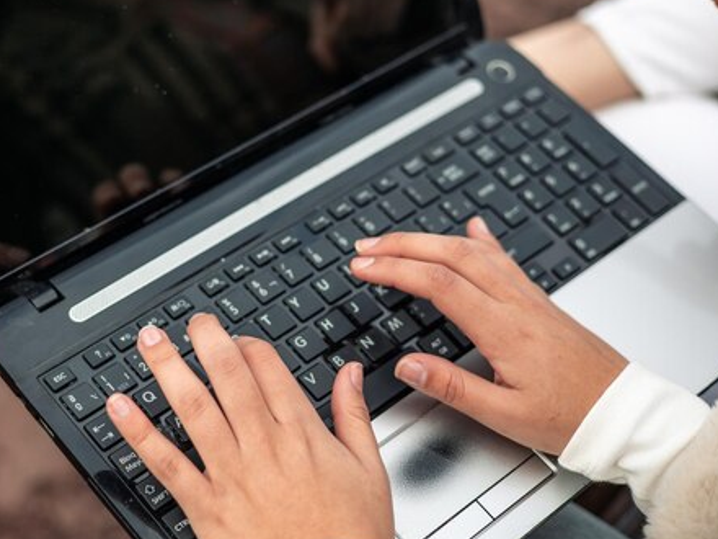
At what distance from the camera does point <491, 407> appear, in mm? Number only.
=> 772
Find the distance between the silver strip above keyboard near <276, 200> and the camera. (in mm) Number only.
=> 863
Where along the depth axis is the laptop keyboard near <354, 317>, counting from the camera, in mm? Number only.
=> 821
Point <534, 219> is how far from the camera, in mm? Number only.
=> 871
